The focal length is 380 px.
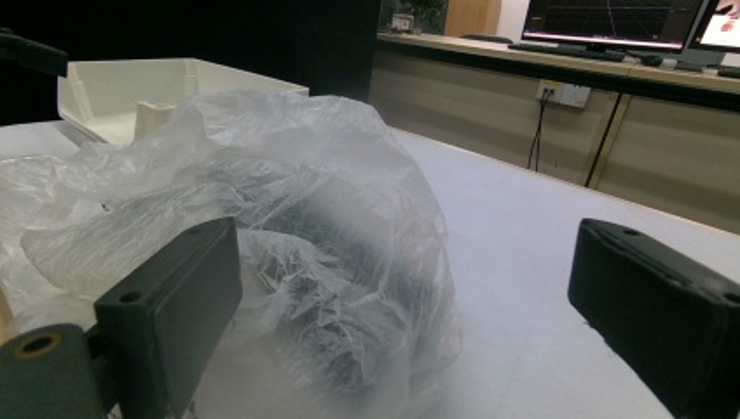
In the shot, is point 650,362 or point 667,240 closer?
point 650,362

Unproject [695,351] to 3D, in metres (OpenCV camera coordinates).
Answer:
(0.053, 0.023, 0.061)

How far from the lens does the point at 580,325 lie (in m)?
0.252

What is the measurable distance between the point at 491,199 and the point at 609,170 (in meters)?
1.240

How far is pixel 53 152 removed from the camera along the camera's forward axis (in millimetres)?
437

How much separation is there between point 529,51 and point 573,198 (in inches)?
46.32

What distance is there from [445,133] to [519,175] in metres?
1.246

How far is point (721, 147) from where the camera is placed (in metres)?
1.186

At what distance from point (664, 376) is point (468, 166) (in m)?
0.441

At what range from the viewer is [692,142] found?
1.226 m

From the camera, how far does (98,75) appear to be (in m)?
0.525

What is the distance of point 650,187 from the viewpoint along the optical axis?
52.40 inches

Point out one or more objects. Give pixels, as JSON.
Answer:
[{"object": "bag", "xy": [288, 236]}]

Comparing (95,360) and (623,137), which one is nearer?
(95,360)

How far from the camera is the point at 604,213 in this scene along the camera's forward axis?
40.3cm

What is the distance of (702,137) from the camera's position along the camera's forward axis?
1206mm

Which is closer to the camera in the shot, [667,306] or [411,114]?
[667,306]

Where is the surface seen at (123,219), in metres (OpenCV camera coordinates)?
(-0.107, 0.004, 0.164)
